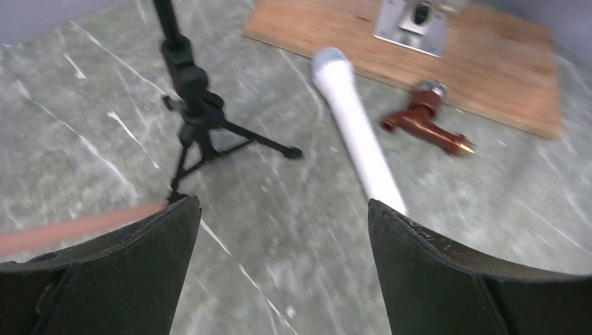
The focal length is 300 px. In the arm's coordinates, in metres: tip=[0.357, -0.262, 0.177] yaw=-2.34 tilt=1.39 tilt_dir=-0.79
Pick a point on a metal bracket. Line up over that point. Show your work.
Metal bracket: at (412, 19)
Going straight down, the gripper lands at: (270, 266)
Error right in the image: about 0.170 m
Error up in the image: about 0.315 m
Image right, in the arm's axes = (cos(yaw), sin(yaw)) = (cos(-2.34), sin(-2.34)) = (-0.696, -0.718)
Image up, in the arm's axes = (-sin(yaw), cos(yaw)) = (0.718, -0.696)
Move = error right * image right + error up * image up = 0.170 * (-0.696, -0.718) + 0.315 * (0.718, -0.696) = (0.108, -0.341) m
New position = tip + move = (0.357, -0.262) + (0.108, -0.341) = (0.465, -0.603) m
Length of the move = sqrt(0.108^2 + (-0.341)^2) = 0.358 m
Lined up before moving (within 0.02 m)? 0.358 >= 0.02, so no
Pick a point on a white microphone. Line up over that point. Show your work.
White microphone: at (334, 78)
Going straight down, the gripper lands at: (270, 266)
Error right in the image: about 0.060 m
Error up in the image: about 0.203 m
Image right, in the arm's axes = (cos(yaw), sin(yaw)) = (cos(-2.34), sin(-2.34)) = (-0.696, -0.718)
Image up, in the arm's axes = (-sin(yaw), cos(yaw)) = (0.718, -0.696)
Move = error right * image right + error up * image up = 0.060 * (-0.696, -0.718) + 0.203 * (0.718, -0.696) = (0.104, -0.184) m
New position = tip + move = (0.357, -0.262) + (0.104, -0.184) = (0.461, -0.446) m
Length of the move = sqrt(0.104^2 + (-0.184)^2) = 0.211 m
Lined up before moving (within 0.02 m)? 0.211 >= 0.02, so no
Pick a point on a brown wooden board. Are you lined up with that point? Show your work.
Brown wooden board: at (496, 70)
Going straight down, the gripper lands at: (270, 266)
Error right in the image: about 0.303 m
Error up in the image: about 0.274 m
Image right, in the arm's axes = (cos(yaw), sin(yaw)) = (cos(-2.34), sin(-2.34)) = (-0.696, -0.718)
Image up, in the arm's axes = (-sin(yaw), cos(yaw)) = (0.718, -0.696)
Move = error right * image right + error up * image up = 0.303 * (-0.696, -0.718) + 0.274 * (0.718, -0.696) = (-0.014, -0.408) m
New position = tip + move = (0.357, -0.262) + (-0.014, -0.408) = (0.343, -0.670) m
Length of the move = sqrt((-0.014)^2 + (-0.408)^2) = 0.408 m
Lined up (within 0.02 m)? 0.408 >= 0.02, so no
